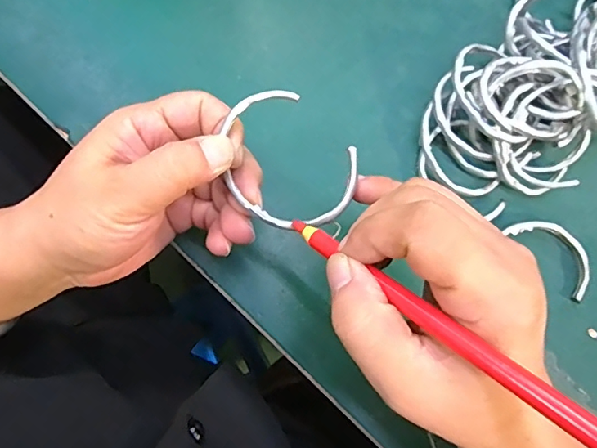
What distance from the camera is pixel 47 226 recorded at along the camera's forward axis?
208 mm

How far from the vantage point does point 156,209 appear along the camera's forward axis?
21.2 centimetres

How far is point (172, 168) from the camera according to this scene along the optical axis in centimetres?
20.0

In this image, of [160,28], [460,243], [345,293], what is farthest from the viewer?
[160,28]

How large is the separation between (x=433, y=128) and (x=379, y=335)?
0.17 meters

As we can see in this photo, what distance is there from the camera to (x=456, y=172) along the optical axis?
0.31 meters

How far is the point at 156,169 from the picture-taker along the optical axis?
20.0 cm

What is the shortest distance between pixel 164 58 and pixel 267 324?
18.3cm

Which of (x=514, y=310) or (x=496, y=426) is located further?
(x=496, y=426)

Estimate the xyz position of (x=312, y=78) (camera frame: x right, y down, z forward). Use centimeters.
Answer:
(0.9, -9.7, 31.6)

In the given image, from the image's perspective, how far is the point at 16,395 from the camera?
206 mm

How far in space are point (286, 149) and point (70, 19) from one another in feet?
0.56

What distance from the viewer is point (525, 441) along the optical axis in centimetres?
19.0

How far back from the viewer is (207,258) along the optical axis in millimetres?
286

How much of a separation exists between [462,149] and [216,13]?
185 millimetres

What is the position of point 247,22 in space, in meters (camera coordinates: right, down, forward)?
(-0.035, -0.138, 0.320)

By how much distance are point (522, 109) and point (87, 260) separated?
0.25 m

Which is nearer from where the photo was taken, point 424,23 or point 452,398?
point 452,398

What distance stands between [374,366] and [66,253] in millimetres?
137

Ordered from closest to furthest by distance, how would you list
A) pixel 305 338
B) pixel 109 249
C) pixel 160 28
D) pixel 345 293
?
pixel 345 293
pixel 109 249
pixel 305 338
pixel 160 28

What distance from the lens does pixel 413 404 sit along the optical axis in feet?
0.59

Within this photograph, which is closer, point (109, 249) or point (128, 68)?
point (109, 249)

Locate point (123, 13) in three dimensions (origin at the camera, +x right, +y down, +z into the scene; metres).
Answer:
(-0.120, -0.144, 0.316)
